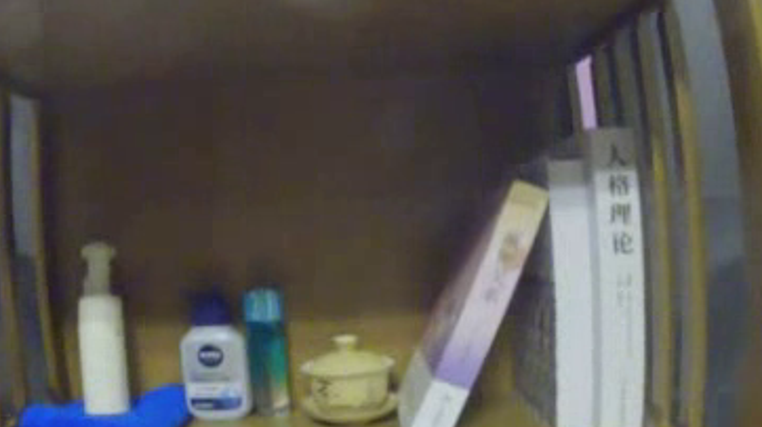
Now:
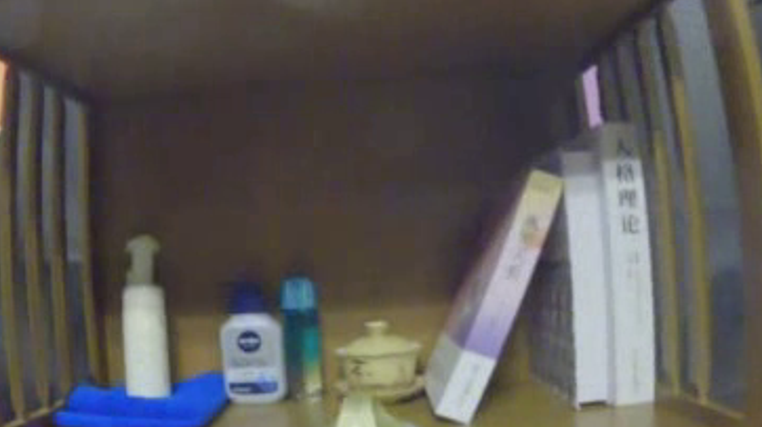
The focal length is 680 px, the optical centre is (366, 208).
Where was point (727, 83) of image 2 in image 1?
[736, 81]
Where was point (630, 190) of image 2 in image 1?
[623, 204]
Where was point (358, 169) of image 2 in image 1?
[328, 168]
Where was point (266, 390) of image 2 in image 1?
[229, 406]
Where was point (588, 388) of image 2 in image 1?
[570, 418]
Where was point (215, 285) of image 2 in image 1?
[176, 293]
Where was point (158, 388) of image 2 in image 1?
[117, 404]
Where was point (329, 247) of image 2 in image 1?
[295, 254]
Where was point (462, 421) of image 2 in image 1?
out of view
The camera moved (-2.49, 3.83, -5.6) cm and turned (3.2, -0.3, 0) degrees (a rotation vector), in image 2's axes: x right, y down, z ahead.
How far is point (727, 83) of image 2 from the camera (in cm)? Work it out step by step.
Match in image 1: (736, 81)
Lens distortion: too large to triangulate
Estimated depth ≈ 37.7 cm
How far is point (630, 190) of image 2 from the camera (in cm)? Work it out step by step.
Match in image 1: (623, 204)
Lens distortion: too large to triangulate
Estimated depth ≈ 51.7 cm
